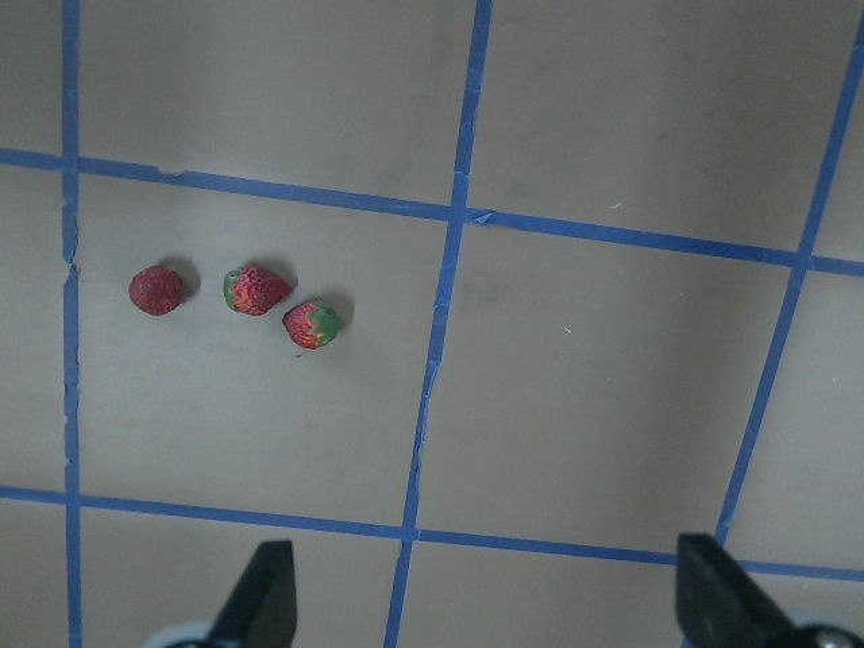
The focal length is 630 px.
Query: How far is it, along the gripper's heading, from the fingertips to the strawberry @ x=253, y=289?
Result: 9.1 inches.
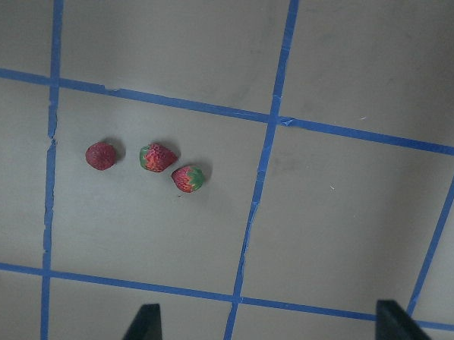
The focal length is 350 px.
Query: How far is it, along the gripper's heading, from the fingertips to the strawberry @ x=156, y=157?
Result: 8.9 inches.
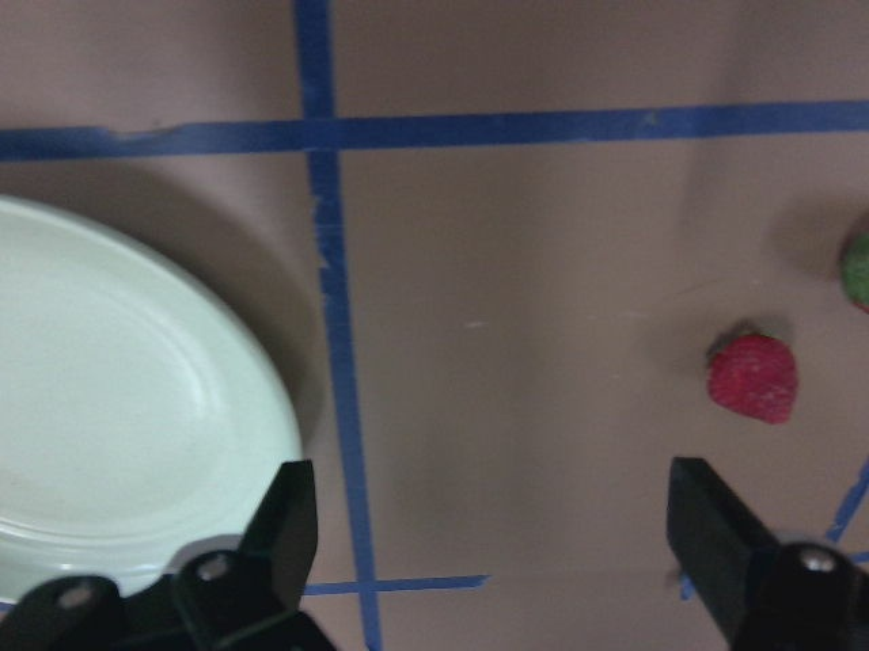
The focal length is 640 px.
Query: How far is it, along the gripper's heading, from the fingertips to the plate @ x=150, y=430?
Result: 3.2 inches.
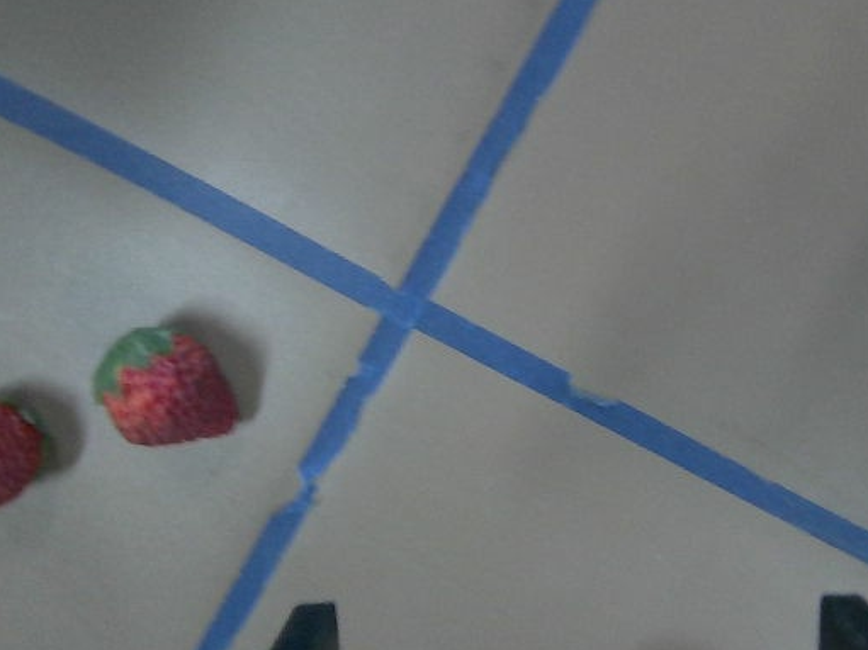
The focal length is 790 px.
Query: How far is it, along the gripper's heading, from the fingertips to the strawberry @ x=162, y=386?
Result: 1.9 inches.
